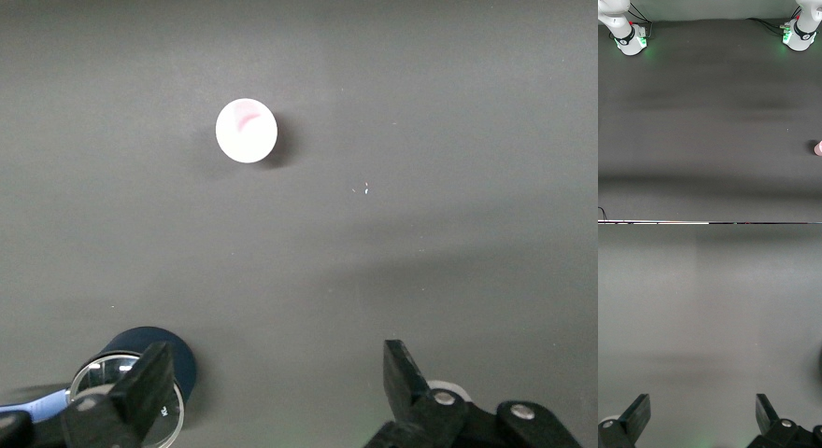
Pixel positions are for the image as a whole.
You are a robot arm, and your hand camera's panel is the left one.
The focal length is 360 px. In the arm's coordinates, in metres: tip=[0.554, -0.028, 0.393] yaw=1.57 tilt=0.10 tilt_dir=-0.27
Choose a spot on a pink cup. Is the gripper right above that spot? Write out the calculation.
Pink cup: pixel (247, 131)
Where the gripper would land: (302, 221)
Offset right in the picture ~ -0.069 m
Offset up in the picture ~ 0.132 m
Picture right, in the arm's axes = (cos(yaw), sin(yaw)) = (cos(1.57), sin(1.57)) = (0.001, 1.000)
Picture up, in the arm's axes = (-sin(yaw), cos(yaw)) = (-1.000, 0.001)
Move = offset right * picture right + offset up * picture up = -0.069 * (0.001, 1.000) + 0.132 * (-1.000, 0.001) = (-0.132, -0.069) m
New position = tip + move = (0.554, -0.028) + (-0.132, -0.069) = (0.422, -0.097) m
Length of the move = sqrt((-0.132)**2 + (-0.069)**2) = 0.149 m
Lined up (within 0.02 m)? 0.149 >= 0.02, so no
